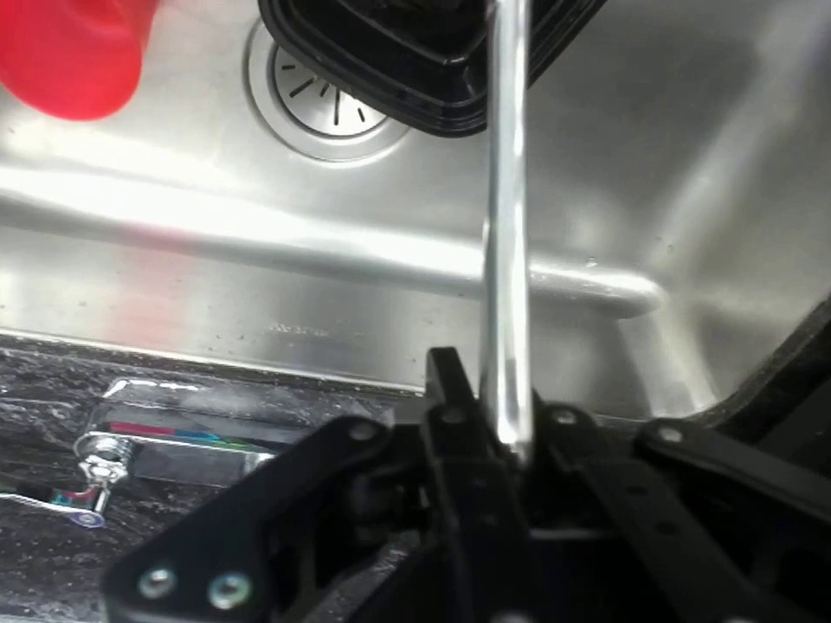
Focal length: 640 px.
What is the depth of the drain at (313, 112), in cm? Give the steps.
Physical span ~ 9.7 cm
Endpoints: (248, 66), (373, 154)
Span in pixels = sqrt((373 - 248)**2 + (154 - 66)**2) = 153 px
Distance from the camera = focal length * physical span / span in pixels = 640 * 9.7 / 153 = 40.6 cm
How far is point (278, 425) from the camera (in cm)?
41.1
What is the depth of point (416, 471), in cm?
12.2
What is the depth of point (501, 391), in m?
0.136
